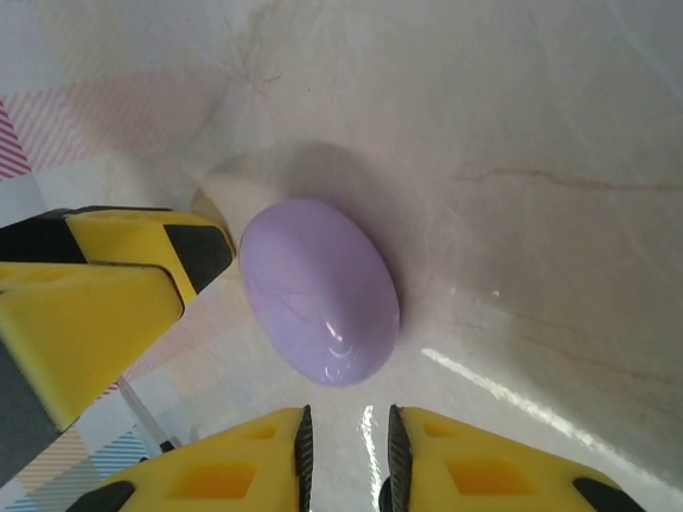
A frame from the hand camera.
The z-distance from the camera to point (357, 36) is 90mm.
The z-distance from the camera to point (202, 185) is 173mm.
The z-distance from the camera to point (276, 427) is 79mm.
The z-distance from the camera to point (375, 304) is 100mm.
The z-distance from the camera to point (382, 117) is 94mm.
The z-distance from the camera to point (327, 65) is 100mm.
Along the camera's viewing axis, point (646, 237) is 65mm out.
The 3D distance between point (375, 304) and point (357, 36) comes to 54mm.
